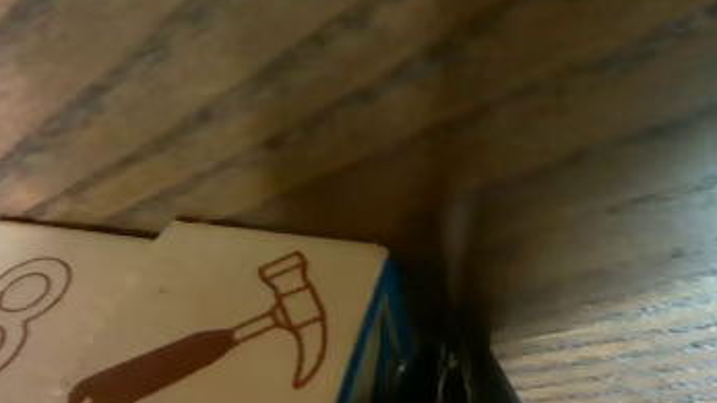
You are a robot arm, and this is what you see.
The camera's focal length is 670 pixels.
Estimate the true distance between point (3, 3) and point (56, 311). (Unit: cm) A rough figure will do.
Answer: My estimate is 4 cm.
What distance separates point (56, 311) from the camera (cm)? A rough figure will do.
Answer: Looks like 9 cm.
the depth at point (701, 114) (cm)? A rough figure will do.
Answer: Depth: 6 cm.
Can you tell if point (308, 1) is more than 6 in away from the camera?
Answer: No.
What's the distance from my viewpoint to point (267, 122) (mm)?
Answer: It's 75 mm away.
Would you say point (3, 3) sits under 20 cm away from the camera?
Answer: Yes.
